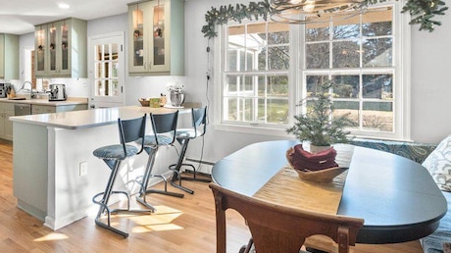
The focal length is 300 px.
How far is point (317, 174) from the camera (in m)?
1.456
